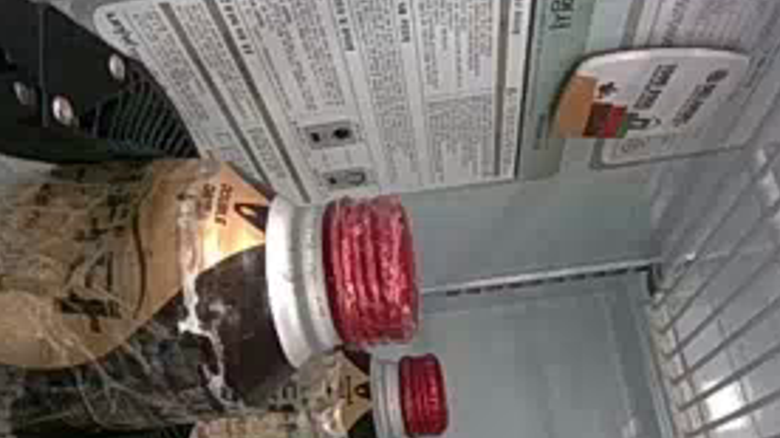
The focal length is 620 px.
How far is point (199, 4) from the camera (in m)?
0.191
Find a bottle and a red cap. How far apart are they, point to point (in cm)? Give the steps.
Bottle: pixel (357, 402), depth ≈ 26.0 cm
Red cap: pixel (422, 374), depth ≈ 26.9 cm
Offset in the image plane ≈ 3.0 cm
Depth offset = 26.9 - 26.0 = 0.9 cm
Total distance = √(offset in the image plane² + depth offset²) = √(3.0² + 0.9²) = 3.1 cm
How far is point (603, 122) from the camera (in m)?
0.256
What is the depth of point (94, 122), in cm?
13.9
